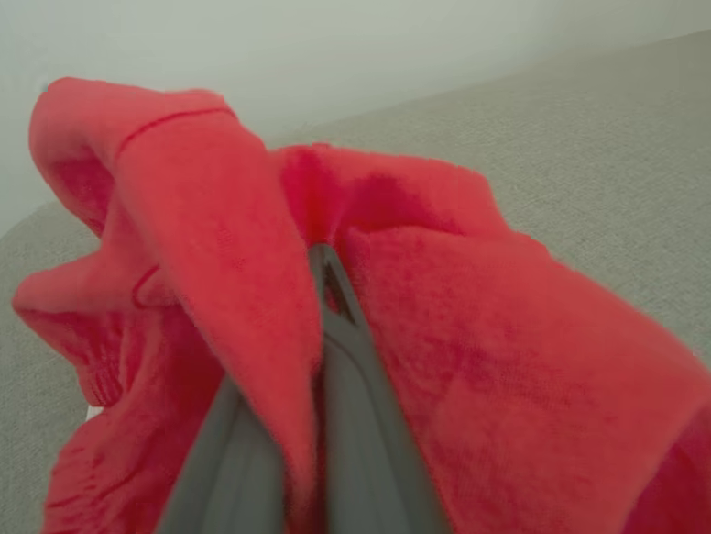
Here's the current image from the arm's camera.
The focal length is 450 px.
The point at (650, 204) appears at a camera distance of 340 mm.
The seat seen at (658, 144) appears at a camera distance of 396 mm.
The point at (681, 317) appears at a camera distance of 270 mm.
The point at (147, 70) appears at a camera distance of 518 mm.
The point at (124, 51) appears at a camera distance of 493 mm.
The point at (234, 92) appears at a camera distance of 588 mm.
